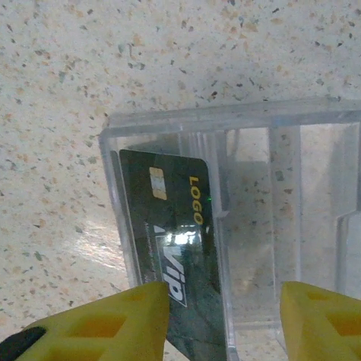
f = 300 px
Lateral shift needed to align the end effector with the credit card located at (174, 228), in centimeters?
Left: 1.7 centimeters
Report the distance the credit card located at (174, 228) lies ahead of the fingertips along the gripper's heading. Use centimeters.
1.6 centimeters
